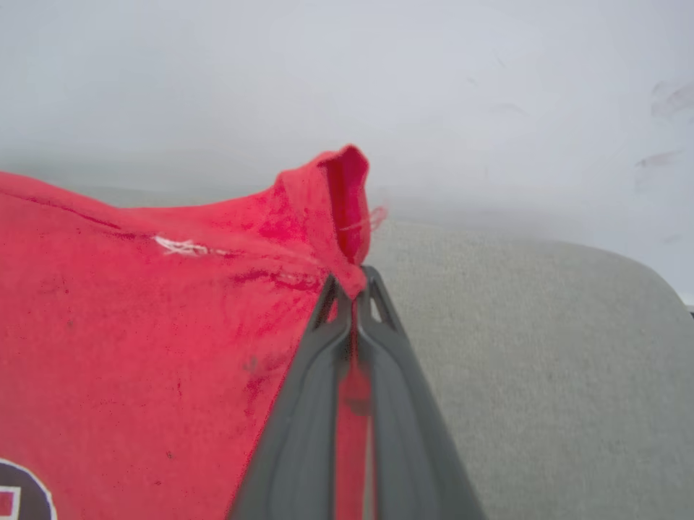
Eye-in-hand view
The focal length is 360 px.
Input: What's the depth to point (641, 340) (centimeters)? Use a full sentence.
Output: The distance from the camera to point (641, 340) is 30.4 cm.
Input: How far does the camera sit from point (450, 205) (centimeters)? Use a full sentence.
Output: The distance between the lens and point (450, 205) is 54.9 cm.
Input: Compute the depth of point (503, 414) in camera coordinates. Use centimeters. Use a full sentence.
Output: From the viewpoint of this photo, point (503, 414) is 26.0 cm away.
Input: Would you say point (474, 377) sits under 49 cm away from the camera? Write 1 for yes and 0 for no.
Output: 1
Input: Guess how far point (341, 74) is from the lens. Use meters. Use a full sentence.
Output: The depth of point (341, 74) is 0.422 m.
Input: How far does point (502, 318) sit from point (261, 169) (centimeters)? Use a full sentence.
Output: The direct distance between point (261, 169) and point (502, 318) works out to 41.5 cm.
